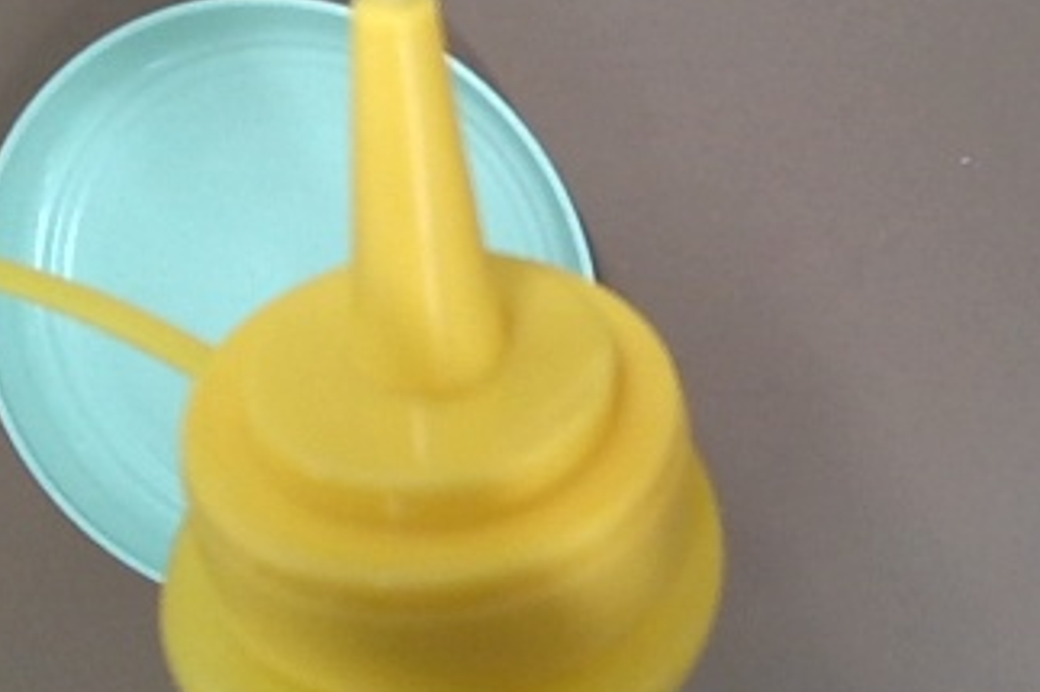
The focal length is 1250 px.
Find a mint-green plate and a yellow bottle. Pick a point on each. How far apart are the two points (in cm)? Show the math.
Mint-green plate: at (175, 175), depth: about 39.7 cm
Yellow bottle: at (445, 571), depth: about 8.5 cm
Offset across the image: about 13.3 cm
Depth offset = 39.7 - 8.5 = 31.2 cm
Distance = sqrt(offset across the image^2 + depth offset^2) = sqrt(13.3^2 + 31.2^2) = 33.9 cm
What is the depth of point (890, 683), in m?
0.42
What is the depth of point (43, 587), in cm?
44.2
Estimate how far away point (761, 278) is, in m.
0.40
